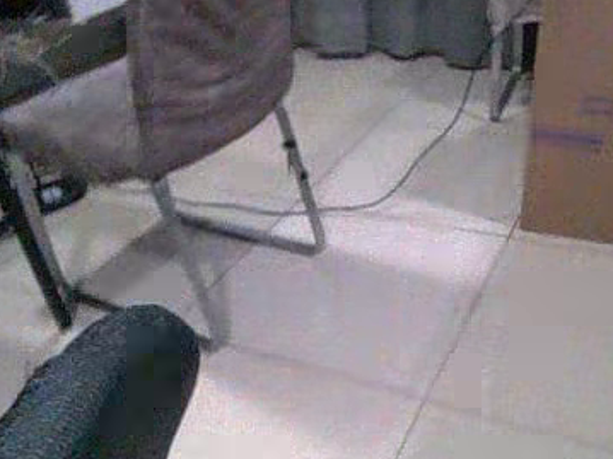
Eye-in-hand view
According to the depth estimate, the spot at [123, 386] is 7.6 cm from the camera.
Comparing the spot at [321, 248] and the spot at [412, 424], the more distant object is the spot at [321, 248].
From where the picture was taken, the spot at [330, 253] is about 155.2 cm away.
